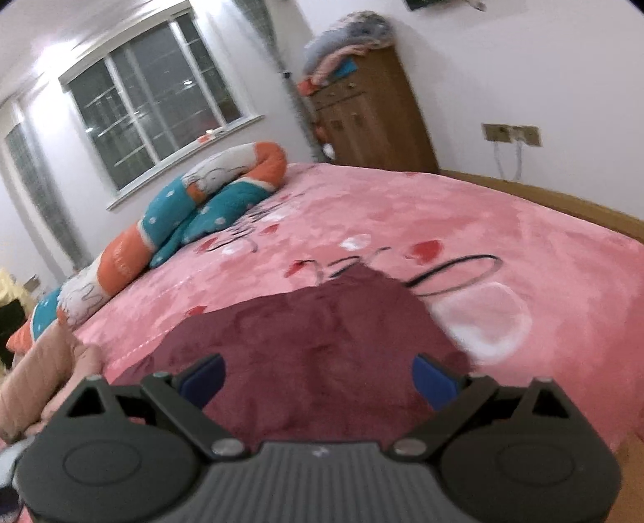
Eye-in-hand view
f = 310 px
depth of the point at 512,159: 42 in.
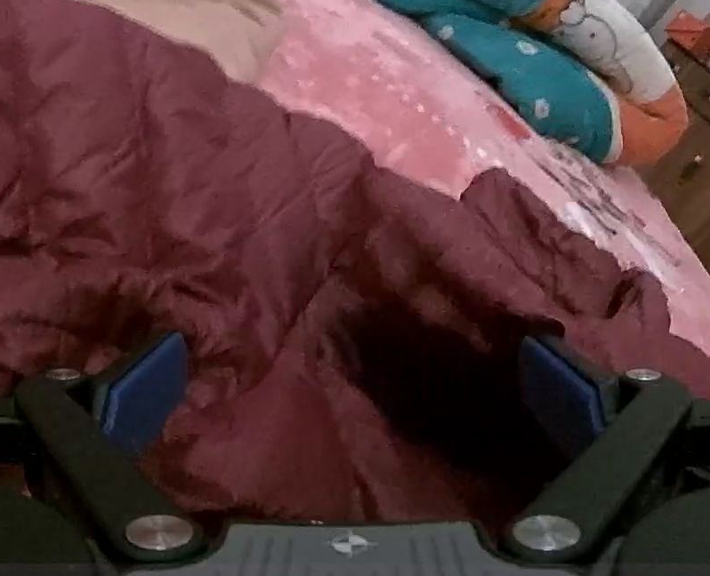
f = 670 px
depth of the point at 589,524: 3 in.
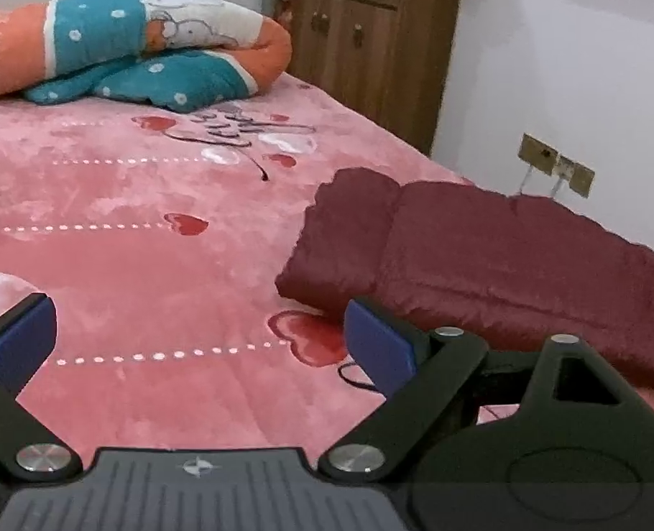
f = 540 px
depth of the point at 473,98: 66 in.
